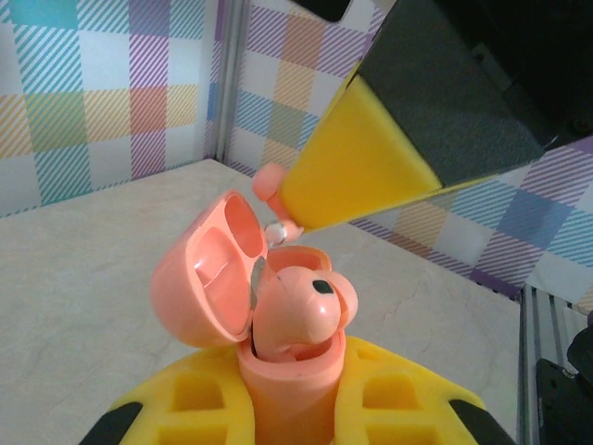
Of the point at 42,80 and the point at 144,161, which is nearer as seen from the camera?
the point at 42,80

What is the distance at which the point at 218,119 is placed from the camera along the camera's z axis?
87.6 centimetres

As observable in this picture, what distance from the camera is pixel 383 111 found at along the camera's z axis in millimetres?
87

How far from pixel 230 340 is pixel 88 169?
2.219 feet

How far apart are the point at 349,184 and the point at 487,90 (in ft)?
0.137

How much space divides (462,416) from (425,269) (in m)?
0.629

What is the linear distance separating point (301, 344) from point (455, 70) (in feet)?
0.247

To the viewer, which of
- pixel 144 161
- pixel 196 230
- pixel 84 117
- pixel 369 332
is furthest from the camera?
pixel 144 161

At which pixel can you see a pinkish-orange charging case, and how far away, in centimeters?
[287,371], 7.0 centimeters

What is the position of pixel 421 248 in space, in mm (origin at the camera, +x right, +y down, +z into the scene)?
(272, 53, 761)

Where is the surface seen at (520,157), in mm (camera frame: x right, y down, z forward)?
(58, -17, 91)

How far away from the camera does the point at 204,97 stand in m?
0.822

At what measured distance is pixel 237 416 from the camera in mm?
63

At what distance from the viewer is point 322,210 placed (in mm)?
98

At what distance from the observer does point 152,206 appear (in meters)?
0.640

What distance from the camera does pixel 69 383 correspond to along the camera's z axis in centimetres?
33.9

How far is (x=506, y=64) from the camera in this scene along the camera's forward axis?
94 mm
